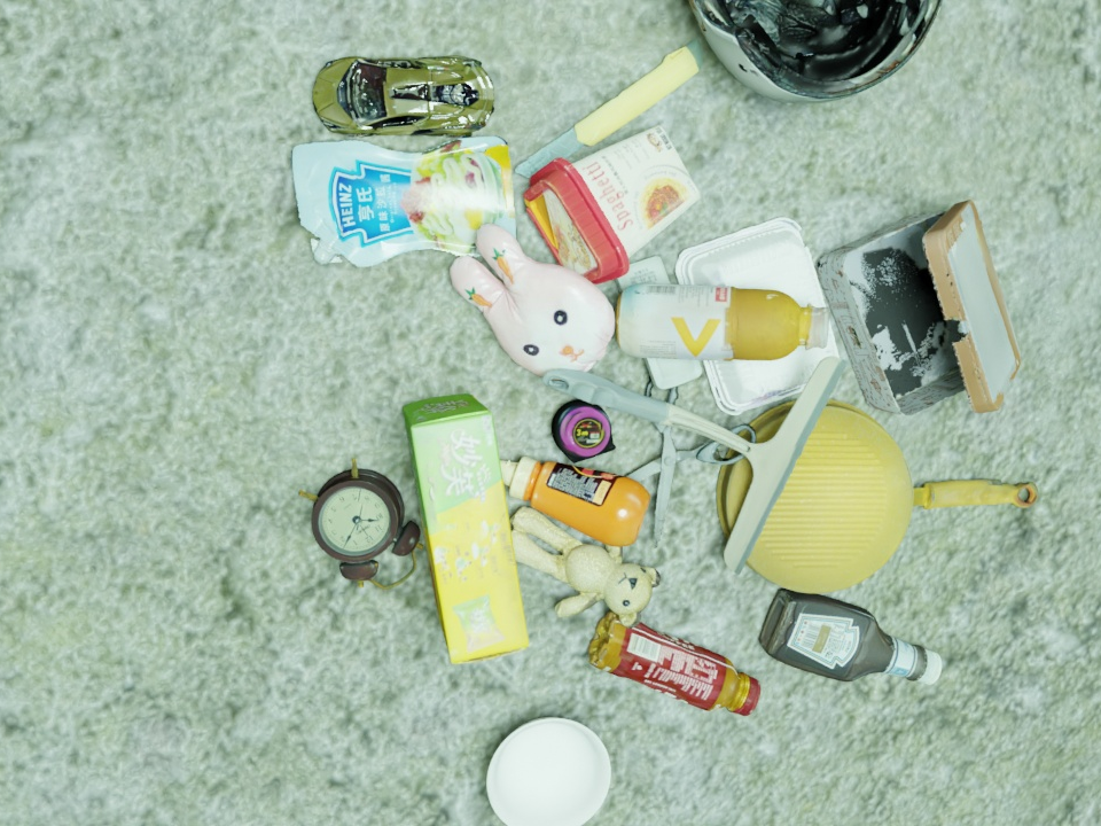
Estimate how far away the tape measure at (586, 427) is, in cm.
100.7
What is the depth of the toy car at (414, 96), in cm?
93.3
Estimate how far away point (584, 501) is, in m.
0.964
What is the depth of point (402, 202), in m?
0.927
